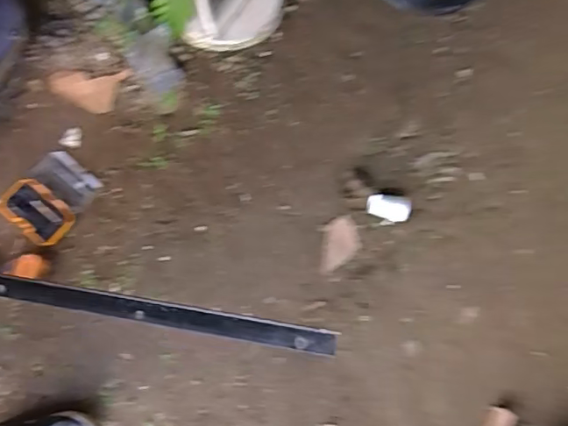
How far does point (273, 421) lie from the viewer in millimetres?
1254

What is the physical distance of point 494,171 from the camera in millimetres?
1488

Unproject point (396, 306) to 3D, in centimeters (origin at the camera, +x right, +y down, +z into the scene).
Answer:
(27.9, 23.9, 137.1)

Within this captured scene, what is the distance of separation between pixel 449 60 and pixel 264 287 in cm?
84.1

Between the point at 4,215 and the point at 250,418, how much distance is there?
78.9 centimetres

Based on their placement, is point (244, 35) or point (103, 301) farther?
point (244, 35)

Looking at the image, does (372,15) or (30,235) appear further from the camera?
(372,15)

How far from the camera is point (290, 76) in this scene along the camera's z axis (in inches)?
57.89

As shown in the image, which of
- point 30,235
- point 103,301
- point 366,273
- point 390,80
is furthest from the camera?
point 390,80

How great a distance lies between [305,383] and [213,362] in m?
0.23

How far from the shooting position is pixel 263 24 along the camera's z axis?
1.48 meters

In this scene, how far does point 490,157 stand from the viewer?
4.929ft

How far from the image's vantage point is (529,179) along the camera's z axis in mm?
1482

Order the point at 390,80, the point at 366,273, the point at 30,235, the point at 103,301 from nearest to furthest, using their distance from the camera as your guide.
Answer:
the point at 103,301 → the point at 30,235 → the point at 366,273 → the point at 390,80

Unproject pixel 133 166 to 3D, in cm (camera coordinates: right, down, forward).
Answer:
(-40.3, -12.2, 137.1)

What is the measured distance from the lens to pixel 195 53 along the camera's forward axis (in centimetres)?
144.9

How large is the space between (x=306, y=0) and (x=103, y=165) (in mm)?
749

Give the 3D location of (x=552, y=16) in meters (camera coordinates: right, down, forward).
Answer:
(0.746, -0.552, 1.620)

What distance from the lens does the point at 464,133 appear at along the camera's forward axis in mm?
1515

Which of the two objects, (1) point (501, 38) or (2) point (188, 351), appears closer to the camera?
(2) point (188, 351)

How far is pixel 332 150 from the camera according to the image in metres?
1.44

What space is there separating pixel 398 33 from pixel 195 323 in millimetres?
1173

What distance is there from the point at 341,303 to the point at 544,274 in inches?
20.56
